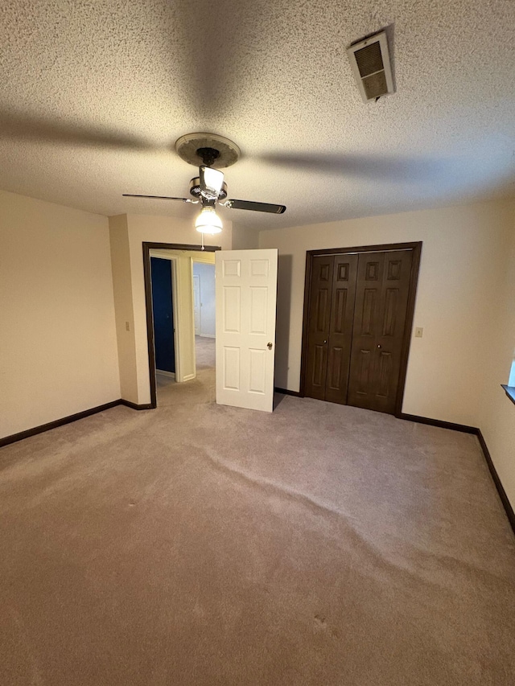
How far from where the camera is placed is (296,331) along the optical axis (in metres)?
3.91

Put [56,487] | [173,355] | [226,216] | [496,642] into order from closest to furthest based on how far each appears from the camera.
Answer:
[496,642] < [56,487] < [226,216] < [173,355]

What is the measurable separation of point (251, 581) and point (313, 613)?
328 mm

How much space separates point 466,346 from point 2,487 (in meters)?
4.31

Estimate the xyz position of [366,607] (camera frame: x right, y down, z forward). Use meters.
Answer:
(0.52, 1.27, 1.32)

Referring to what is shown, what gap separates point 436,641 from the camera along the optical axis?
119cm

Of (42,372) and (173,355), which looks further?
(173,355)

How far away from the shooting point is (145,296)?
3303 mm

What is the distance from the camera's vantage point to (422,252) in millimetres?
2967

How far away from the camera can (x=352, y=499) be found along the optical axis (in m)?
2.01

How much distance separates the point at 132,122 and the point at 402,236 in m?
2.78

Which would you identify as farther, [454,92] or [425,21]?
[454,92]

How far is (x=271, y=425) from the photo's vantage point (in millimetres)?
3100

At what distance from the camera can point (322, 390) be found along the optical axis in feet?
12.6

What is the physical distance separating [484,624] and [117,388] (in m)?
3.80

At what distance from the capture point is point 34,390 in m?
2.80

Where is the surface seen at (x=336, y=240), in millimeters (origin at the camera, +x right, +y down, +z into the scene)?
(994, -1281, 3439)

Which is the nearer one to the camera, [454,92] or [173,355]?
[454,92]

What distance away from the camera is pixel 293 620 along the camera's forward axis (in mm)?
1264

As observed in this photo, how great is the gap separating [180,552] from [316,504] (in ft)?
3.08

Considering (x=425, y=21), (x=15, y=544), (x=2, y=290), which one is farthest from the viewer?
(x=2, y=290)

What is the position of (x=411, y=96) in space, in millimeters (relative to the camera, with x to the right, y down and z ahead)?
(701, -1124, 1248)

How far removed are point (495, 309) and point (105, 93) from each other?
3.46 m
